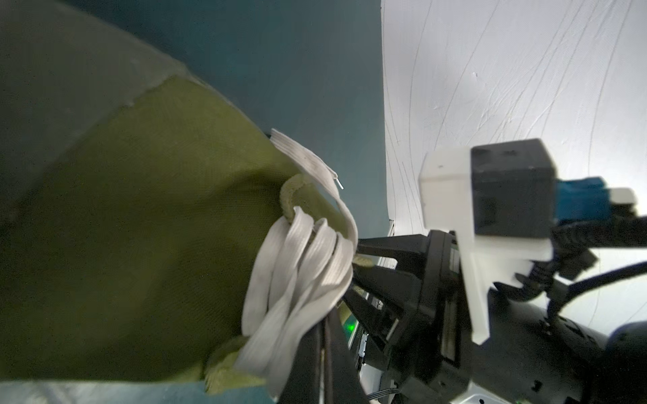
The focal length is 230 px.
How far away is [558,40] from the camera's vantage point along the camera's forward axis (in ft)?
1.141

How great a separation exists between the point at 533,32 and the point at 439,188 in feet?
1.488

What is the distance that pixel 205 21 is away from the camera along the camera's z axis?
0.115m

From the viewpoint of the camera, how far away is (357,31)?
11.29 inches

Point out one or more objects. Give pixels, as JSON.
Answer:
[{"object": "laces", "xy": [308, 265]}, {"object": "shoe", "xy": [139, 227]}]

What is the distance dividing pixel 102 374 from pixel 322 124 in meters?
0.215

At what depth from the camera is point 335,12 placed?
231 mm

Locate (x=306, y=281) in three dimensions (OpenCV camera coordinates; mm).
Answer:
(-6, 34, 96)

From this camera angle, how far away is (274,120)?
16.5 centimetres

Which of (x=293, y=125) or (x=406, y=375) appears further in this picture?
(x=293, y=125)

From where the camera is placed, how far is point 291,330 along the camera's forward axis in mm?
84

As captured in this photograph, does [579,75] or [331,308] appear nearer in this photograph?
[331,308]

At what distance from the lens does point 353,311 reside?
167mm

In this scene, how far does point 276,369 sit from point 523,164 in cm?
11.6

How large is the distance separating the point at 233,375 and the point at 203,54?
14.6cm

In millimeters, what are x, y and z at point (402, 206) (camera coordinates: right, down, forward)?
(216, 24, 597)

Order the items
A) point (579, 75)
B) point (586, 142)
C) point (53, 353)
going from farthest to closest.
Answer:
point (586, 142) → point (579, 75) → point (53, 353)

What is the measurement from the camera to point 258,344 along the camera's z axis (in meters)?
0.088
